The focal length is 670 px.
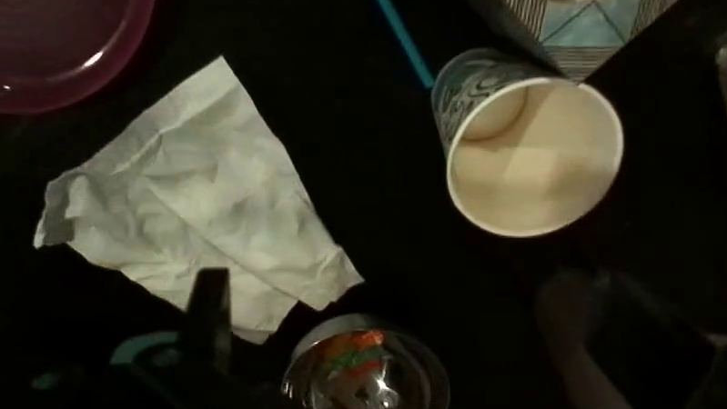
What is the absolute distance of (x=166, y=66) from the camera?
42.1 centimetres

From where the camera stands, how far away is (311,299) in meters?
0.495

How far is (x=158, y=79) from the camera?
424 mm

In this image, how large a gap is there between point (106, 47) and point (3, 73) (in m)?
0.070

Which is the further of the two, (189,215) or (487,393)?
(487,393)

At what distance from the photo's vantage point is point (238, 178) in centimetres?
44.9

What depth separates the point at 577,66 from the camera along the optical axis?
31.6cm

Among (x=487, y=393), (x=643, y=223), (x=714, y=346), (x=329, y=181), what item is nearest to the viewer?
(x=714, y=346)

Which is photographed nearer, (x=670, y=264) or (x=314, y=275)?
(x=314, y=275)

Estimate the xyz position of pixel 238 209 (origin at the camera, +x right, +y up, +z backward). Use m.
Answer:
(-0.087, -0.003, -0.456)

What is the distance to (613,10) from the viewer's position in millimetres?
301

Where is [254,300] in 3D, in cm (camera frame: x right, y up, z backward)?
(-8.2, -7.2, -49.1)

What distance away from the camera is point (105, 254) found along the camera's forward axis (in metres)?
0.458

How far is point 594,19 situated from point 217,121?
0.233 m

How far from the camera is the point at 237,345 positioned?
513mm

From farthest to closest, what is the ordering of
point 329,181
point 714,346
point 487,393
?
point 487,393, point 329,181, point 714,346

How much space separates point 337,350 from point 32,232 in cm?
24.0

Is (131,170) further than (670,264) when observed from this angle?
No

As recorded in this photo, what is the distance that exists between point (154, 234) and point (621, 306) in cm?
36.8

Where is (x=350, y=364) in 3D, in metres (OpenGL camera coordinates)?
(-0.011, -0.122, -0.507)

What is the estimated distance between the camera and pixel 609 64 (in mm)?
457

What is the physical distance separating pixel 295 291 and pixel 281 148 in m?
0.110

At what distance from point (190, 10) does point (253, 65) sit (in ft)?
0.169
